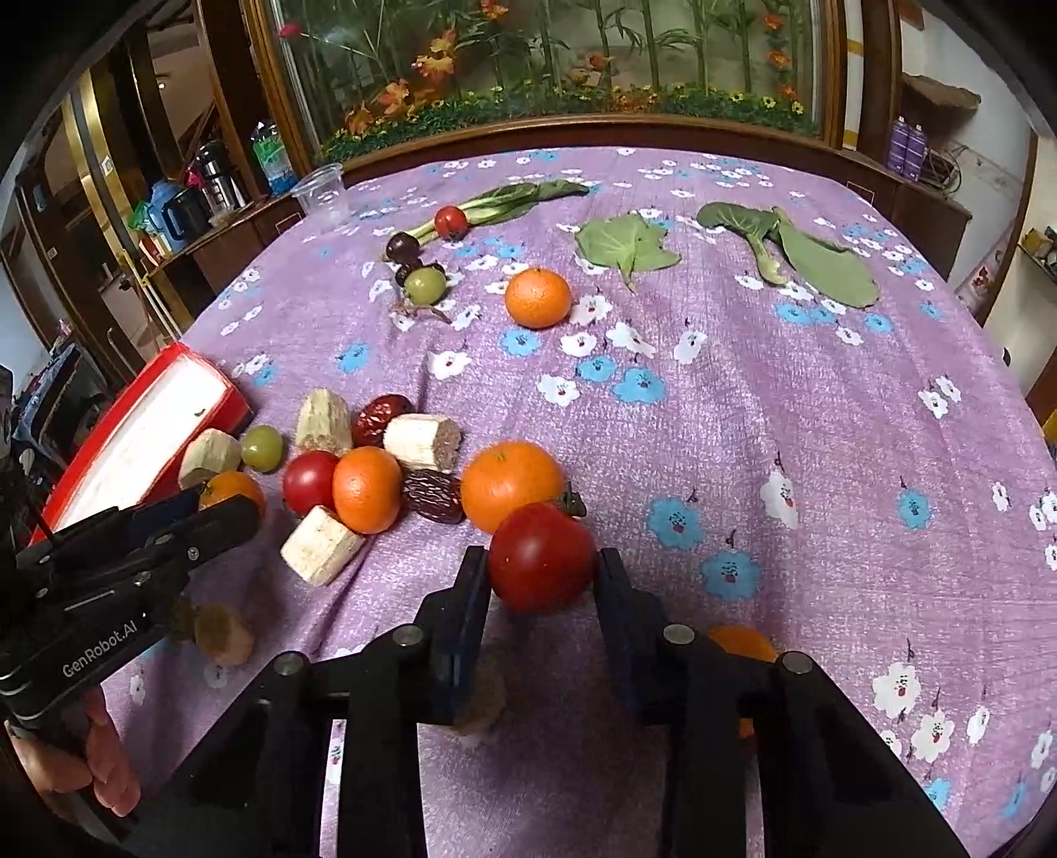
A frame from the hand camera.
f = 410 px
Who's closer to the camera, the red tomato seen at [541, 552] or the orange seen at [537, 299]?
The red tomato.
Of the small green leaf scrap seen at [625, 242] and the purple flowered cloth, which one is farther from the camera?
The small green leaf scrap.
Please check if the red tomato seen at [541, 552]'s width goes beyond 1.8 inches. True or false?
False.
